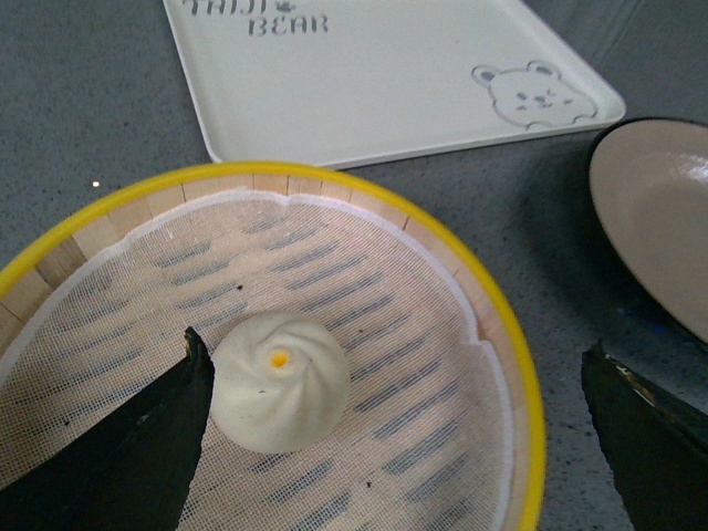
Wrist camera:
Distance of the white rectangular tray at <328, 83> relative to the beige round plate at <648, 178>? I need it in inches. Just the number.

10.4

